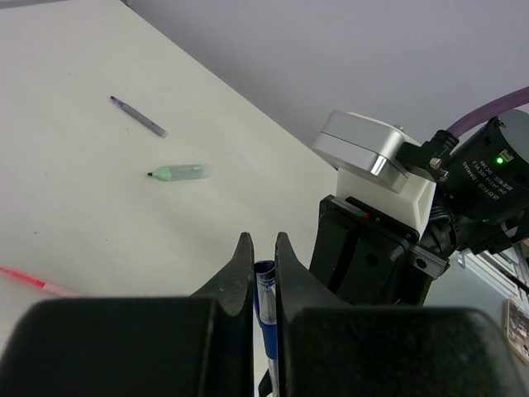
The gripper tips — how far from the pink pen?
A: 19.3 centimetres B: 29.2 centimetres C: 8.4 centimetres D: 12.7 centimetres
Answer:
B
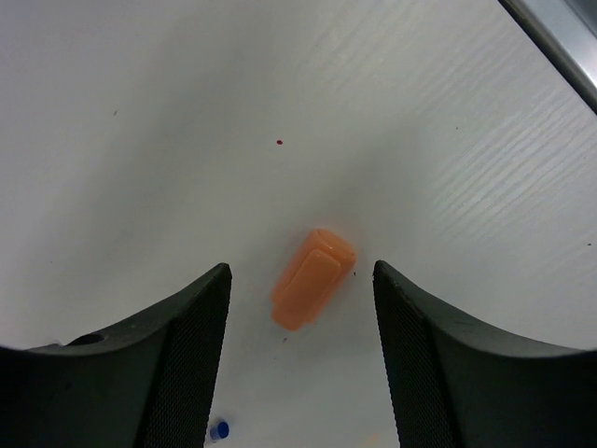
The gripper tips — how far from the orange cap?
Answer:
1.1 centimetres
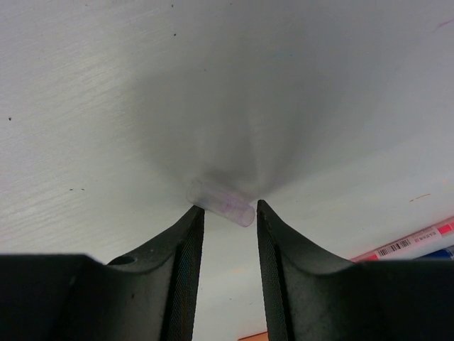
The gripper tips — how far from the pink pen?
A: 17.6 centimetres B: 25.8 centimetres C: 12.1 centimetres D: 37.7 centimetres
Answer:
A
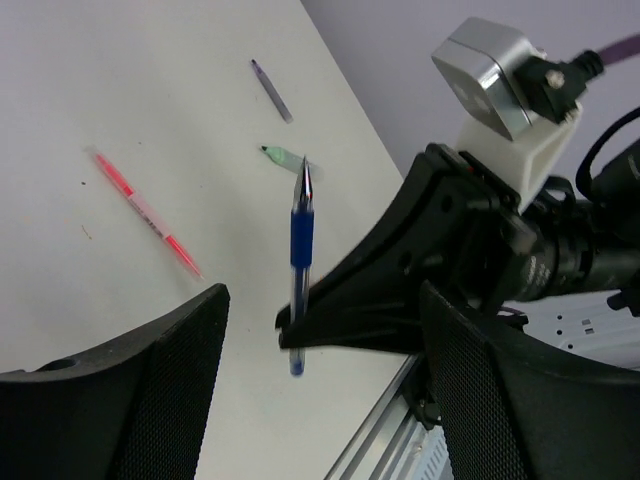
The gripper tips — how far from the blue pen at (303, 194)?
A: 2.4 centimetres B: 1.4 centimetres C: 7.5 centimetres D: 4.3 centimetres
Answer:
D
